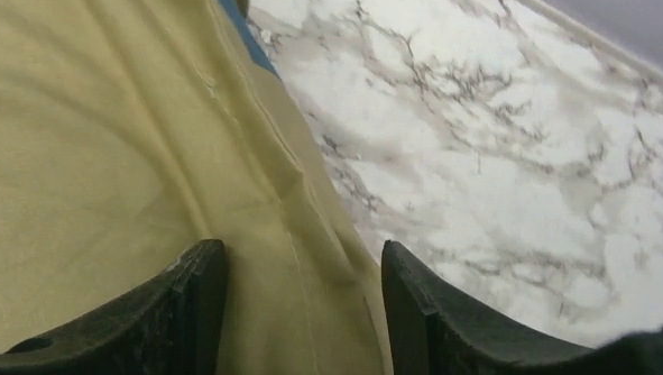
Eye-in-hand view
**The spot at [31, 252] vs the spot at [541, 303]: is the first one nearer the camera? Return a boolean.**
True

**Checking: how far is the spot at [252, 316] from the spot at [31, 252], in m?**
0.076 metres

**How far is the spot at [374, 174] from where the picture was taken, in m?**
0.388 metres

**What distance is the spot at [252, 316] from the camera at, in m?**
0.142 metres

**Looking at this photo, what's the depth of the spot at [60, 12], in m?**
0.163 metres

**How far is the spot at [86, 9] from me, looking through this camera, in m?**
0.162 metres

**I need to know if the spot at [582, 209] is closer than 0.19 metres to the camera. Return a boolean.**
False

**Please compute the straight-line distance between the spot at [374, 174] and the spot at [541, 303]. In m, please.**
0.173 metres

